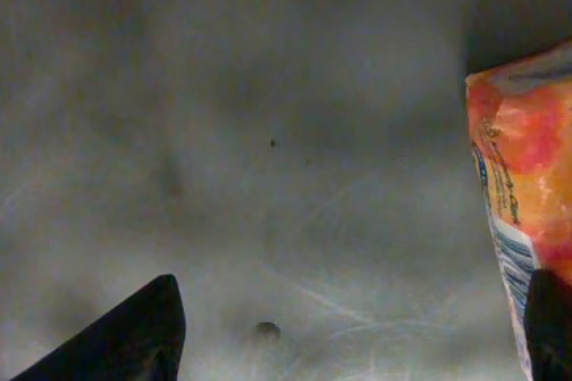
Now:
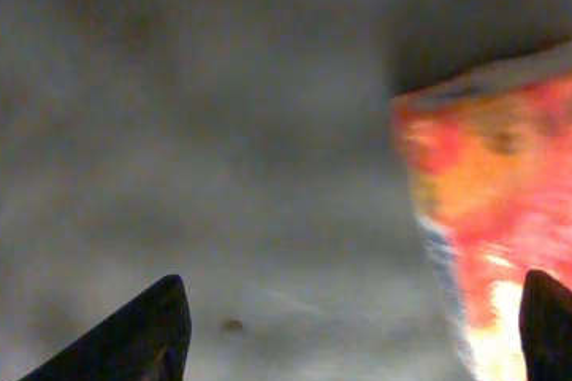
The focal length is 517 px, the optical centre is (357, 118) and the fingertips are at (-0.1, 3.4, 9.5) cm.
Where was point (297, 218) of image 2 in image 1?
[341, 211]
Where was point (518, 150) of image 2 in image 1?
out of view
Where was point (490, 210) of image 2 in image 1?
out of view
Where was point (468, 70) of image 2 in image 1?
[565, 43]
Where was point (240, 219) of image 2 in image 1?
[277, 210]
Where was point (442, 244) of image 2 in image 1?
[523, 254]
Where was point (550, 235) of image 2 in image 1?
out of view
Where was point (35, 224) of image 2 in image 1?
[51, 207]
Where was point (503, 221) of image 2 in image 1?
out of view
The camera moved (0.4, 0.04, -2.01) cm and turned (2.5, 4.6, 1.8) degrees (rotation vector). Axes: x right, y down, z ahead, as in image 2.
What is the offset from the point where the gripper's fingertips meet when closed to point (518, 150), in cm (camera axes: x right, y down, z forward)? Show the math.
Same point in image 1: out of view, so can't triangulate
Depth by eye ≈ 10.3 cm
Right of the camera = (x − centre x) × depth / focal length = (518 − 357) × 10.3 / 517 = 3.2 cm
Down from the camera = (y − centre y) × depth / focal length = (150 − 118) × 10.3 / 517 = 0.6 cm
From the fingertips = (right, down, depth) − fingertips = (3.2, 0.6, 10.3) − (-0.1, 3.4, 9.5) = (3.3, -2.8, 0.8) cm
Between the fingers? no
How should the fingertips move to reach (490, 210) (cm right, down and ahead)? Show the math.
Same point in image 1: out of view, so can't triangulate
Depth by eye ≈ 10.5 cm
Right of the camera = (x − centre x) × depth / focal length = (490 − 357) × 10.5 / 517 = 2.7 cm
Down from the camera = (y − centre y) × depth / focal length = (210 − 118) × 10.5 / 517 = 1.9 cm
From the fingertips = (right, down, depth) − fingertips = (2.7, 1.9, 10.5) − (-0.1, 3.4, 9.5) = (2.8, -1.5, 1.0) cm
Between the fingers? no
